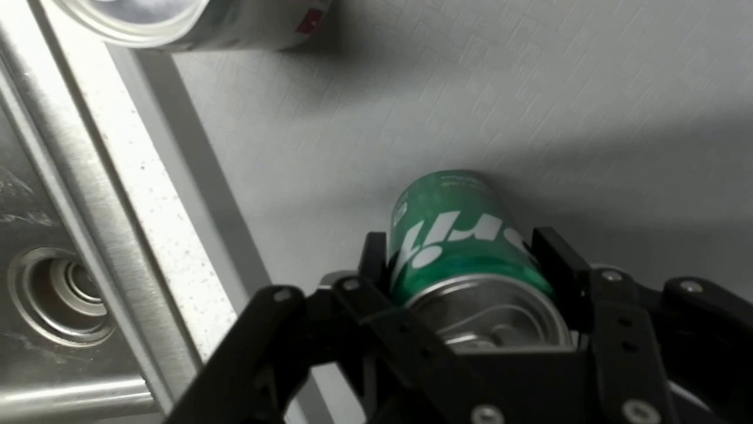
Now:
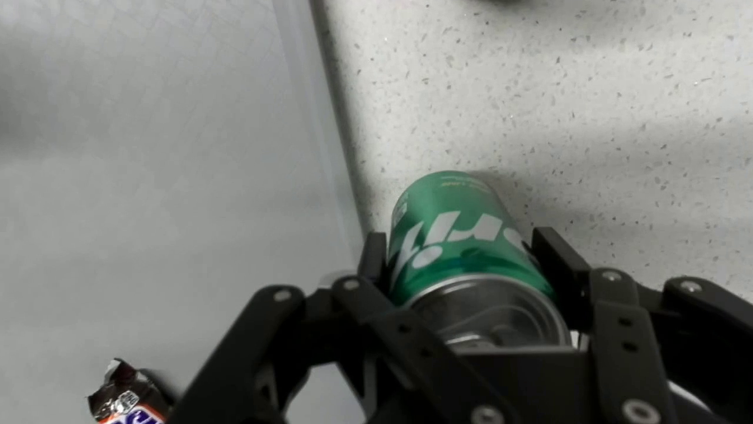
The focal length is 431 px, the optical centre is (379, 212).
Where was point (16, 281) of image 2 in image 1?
hidden
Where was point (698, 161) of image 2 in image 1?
out of view
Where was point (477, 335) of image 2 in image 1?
moved
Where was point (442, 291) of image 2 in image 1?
moved
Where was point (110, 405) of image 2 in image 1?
hidden
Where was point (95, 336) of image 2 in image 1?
hidden
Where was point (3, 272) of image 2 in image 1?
hidden
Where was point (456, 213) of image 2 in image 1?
moved
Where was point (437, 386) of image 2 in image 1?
on the gripper
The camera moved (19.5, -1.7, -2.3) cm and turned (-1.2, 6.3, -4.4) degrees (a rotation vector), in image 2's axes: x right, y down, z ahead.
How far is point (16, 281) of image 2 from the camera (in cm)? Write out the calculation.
Match in image 1: hidden, so can't triangulate
Depth: about 25.7 cm
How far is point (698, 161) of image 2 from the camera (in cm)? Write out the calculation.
Match in image 1: out of view, so can't triangulate
Depth: about 22.2 cm
